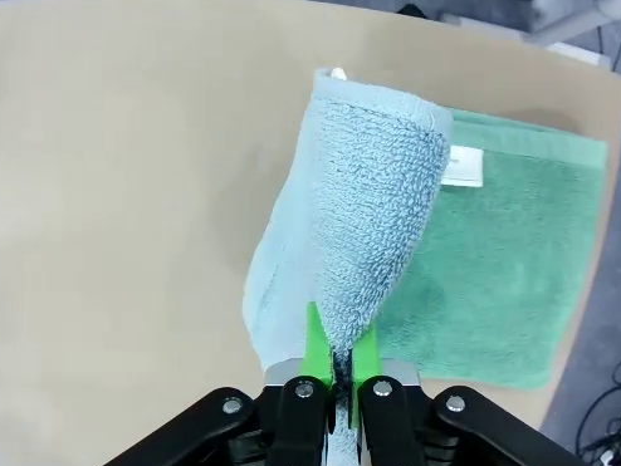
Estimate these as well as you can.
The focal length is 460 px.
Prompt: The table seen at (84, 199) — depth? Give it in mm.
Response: 342

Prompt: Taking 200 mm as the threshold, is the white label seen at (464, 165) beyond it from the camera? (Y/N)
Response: Y.

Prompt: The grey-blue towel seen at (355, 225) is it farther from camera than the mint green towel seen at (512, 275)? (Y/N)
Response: N.

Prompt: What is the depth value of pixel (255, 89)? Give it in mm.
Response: 315

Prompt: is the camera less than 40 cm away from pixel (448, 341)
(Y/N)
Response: Y.

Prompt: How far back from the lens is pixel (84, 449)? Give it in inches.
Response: 15.7

